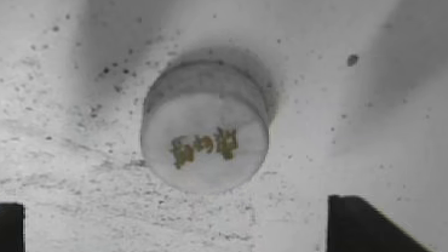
How wide is the cap at <205, 125>, for grasping purposes? Tell me briefly.
The estimated width of the cap at <205, 125> is 2.8 centimetres.
Distance of the cap at <205, 125> from the lens? Tell me briefly.
Along the camera's viewing axis, the cap at <205, 125> is 12.7 centimetres out.
